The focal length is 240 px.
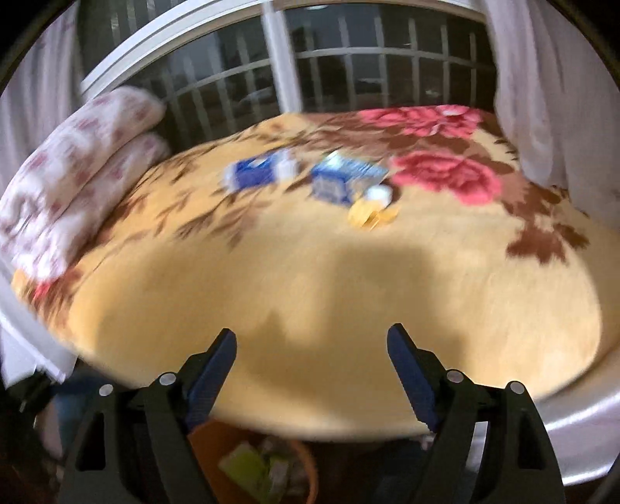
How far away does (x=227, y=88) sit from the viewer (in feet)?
2.024

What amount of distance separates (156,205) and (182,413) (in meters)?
0.455

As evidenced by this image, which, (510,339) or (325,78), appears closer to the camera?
(510,339)

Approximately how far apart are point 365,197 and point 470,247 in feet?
0.464

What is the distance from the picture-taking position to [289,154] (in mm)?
352

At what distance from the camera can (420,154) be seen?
376 millimetres

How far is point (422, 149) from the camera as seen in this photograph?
0.394 m

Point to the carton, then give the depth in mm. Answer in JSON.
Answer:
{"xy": [260, 172], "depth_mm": 342}

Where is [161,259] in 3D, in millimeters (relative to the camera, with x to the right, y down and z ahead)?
(-185, -11, 250)

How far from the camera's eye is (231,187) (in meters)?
0.351

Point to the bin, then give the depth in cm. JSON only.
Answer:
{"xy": [248, 461], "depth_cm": 37.0}

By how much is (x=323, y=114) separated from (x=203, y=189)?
0.425 metres

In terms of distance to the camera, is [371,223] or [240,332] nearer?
[240,332]

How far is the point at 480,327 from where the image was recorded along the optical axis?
0.455ft

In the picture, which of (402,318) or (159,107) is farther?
(159,107)

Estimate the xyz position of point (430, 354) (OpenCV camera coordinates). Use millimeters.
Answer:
(48, 35, 83)

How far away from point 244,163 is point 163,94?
0.735 metres

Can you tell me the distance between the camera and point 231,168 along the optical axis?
14.02 inches

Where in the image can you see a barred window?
(349, 73)

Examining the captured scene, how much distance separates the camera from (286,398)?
0.138 m
